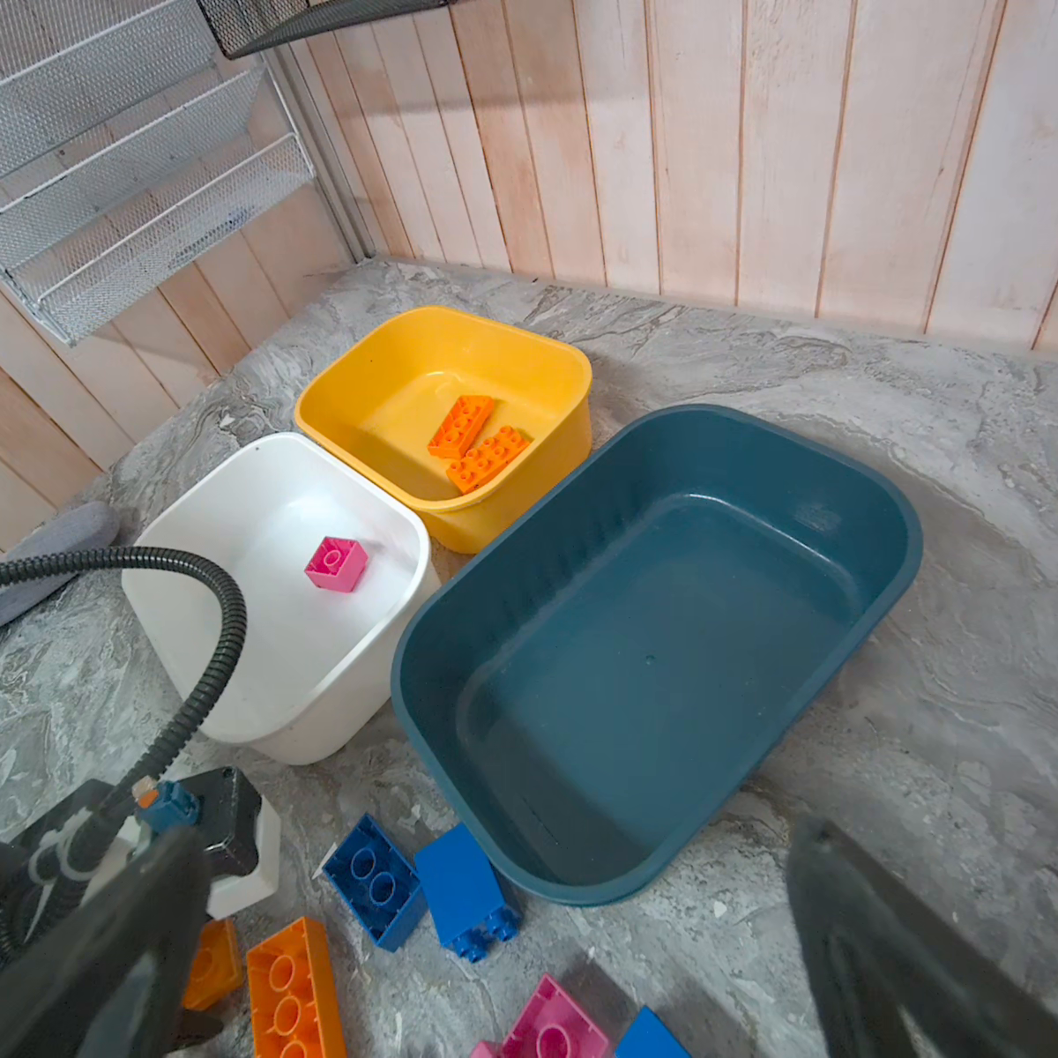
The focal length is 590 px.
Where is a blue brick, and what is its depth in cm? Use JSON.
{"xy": [373, 875], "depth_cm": 28.7}
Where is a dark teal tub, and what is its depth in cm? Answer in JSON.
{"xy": [631, 644], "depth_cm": 33.6}
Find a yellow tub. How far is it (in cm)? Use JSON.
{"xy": [373, 409], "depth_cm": 55.8}
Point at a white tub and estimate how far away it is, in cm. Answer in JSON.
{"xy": [285, 497], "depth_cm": 51.0}
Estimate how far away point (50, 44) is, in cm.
57.5
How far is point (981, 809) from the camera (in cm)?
24.6
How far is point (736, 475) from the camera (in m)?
0.355
